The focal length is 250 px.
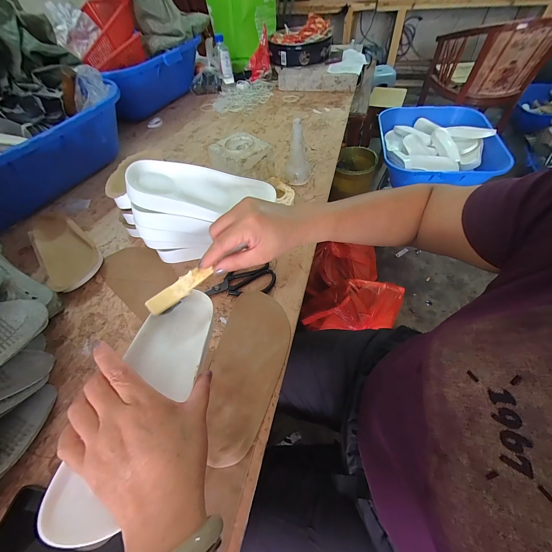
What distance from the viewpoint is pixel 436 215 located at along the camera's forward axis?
12.78 inches

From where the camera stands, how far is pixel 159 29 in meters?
0.867

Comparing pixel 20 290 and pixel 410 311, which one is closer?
pixel 20 290

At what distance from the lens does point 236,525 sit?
27.4 cm

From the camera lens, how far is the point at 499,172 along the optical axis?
1.015 metres

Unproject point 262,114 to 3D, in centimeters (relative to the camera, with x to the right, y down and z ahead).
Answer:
(-4.8, -58.7, 89.4)

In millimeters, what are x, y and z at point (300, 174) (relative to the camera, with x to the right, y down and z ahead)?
(63, -259, 627)

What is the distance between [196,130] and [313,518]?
1.045 m

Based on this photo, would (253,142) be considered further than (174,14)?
No

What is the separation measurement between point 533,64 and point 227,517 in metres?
2.652

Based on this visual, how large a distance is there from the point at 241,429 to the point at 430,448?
0.219m

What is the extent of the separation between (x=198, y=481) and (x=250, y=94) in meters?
1.195

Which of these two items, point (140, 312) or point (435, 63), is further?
point (435, 63)

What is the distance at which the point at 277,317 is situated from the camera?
41.6cm

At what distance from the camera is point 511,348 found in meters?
0.181

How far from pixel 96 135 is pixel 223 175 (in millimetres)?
474

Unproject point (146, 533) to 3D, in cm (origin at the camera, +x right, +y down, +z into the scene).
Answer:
(-8.7, 17.3, 16.6)

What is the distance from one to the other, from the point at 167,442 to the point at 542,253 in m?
0.336

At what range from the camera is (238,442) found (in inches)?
12.34

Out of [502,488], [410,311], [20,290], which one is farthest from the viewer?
[410,311]

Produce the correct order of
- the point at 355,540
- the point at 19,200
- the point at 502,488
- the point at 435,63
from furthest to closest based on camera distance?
the point at 435,63, the point at 19,200, the point at 355,540, the point at 502,488

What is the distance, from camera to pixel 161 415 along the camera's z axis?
0.665 ft

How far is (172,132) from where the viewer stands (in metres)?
0.859
